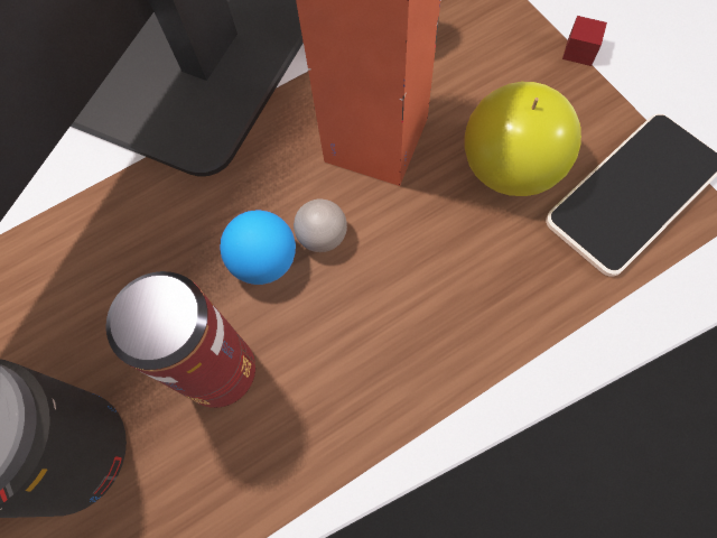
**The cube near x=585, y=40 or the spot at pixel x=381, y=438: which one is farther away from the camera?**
cube near x=585, y=40

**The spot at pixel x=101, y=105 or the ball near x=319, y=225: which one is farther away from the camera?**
spot at pixel x=101, y=105

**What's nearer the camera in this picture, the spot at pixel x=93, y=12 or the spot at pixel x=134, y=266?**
spot at pixel x=93, y=12

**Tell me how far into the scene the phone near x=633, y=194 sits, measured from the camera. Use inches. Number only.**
18.2

